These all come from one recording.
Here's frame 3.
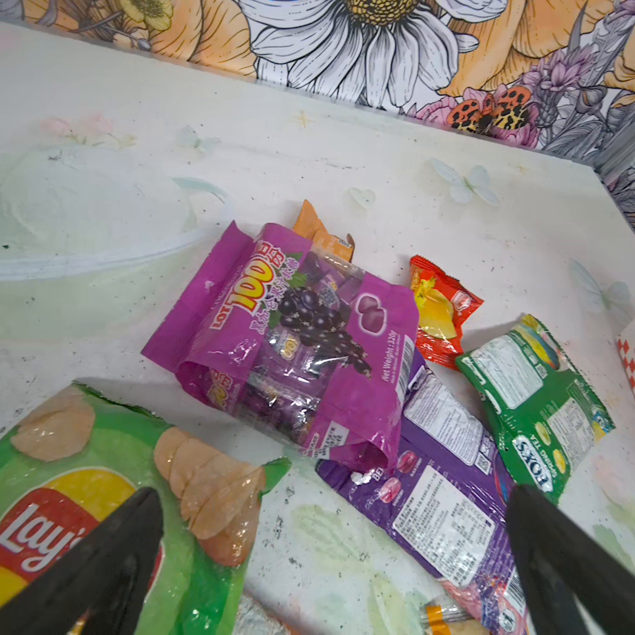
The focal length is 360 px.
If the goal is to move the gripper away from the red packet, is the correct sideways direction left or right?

Left.

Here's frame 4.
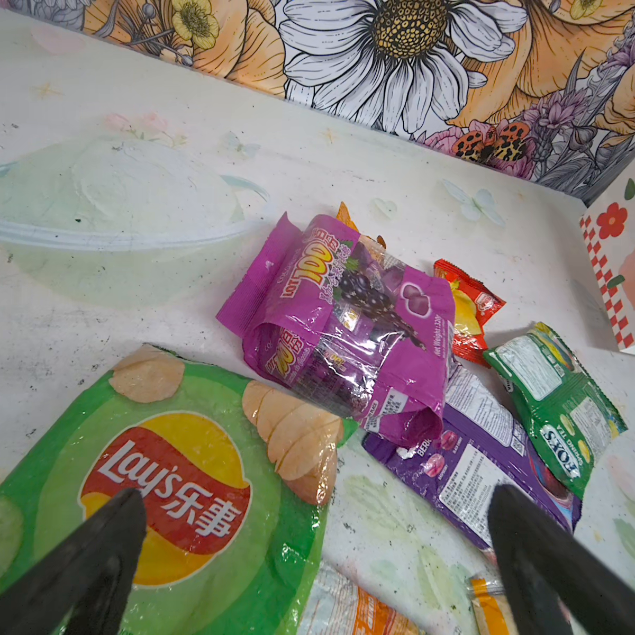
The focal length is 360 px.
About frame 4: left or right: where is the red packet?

Right.

